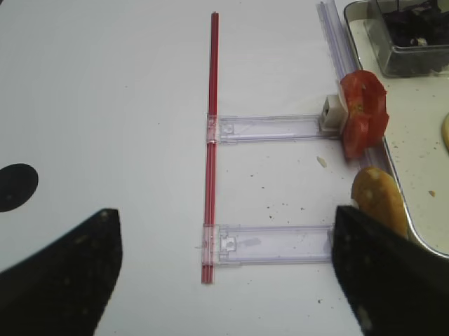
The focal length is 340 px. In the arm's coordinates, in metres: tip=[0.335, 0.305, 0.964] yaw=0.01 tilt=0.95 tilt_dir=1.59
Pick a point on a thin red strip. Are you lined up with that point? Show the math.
Thin red strip: pixel (212, 140)
Going straight down, the gripper lands at: (231, 318)
Error right in the image ≈ -0.018 m
Error up in the image ≈ 0.189 m
Image right, in the arm's axes = (cos(yaw), sin(yaw)) = (cos(0.01), sin(0.01)) = (1.000, 0.010)
Image up, in the arm's axes = (-sin(yaw), cos(yaw)) = (-0.010, 1.000)
Move = error right × image right + error up × image up = -0.018 × (1.000, 0.010) + 0.189 × (-0.010, 1.000) = (-0.020, 0.189) m
Target = tip + move = (0.335, 0.305) + (-0.020, 0.189) = (0.315, 0.494) m
Length of the move = √((-0.020)² + 0.189²) = 0.190 m
Lined up (within 0.02 m)? 0.190 ≥ 0.02, so no
